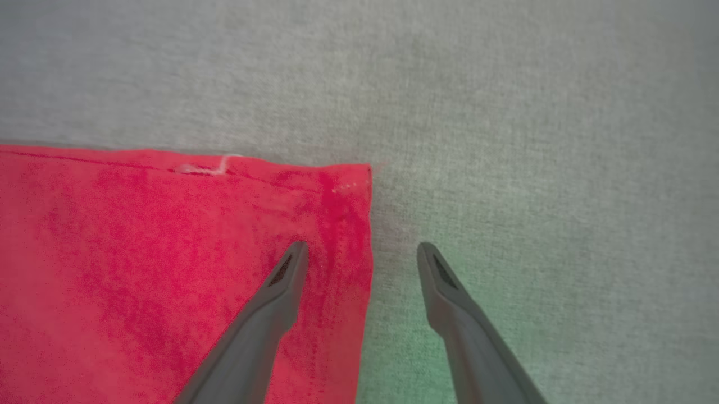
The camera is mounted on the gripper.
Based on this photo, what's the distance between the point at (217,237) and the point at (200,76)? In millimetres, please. 76 millimetres
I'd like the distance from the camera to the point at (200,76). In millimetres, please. 125 millimetres
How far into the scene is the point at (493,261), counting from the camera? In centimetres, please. 11.9 centimetres
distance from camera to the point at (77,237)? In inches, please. 4.3 inches
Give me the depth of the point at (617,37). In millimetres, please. 152 millimetres
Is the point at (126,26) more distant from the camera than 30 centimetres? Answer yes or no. no
